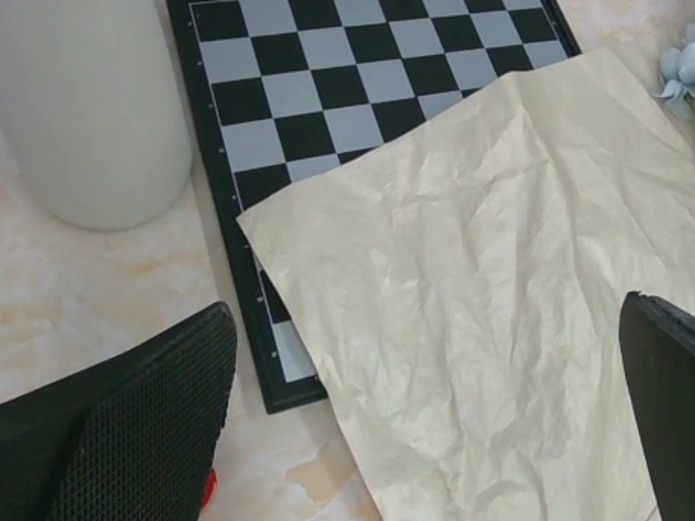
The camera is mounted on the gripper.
Give the depth of the surface at (336, 426) relative to the camera.
Answer:
414 mm
Which one is closer to the lens, the surface at (599, 119) or the surface at (133, 500), in this image?
Answer:
The surface at (133, 500)
For this image, determine the depth of the surface at (0, 231).
Answer:
432 mm
How far from the camera would you say the surface at (292, 195) is?
Answer:
430 mm
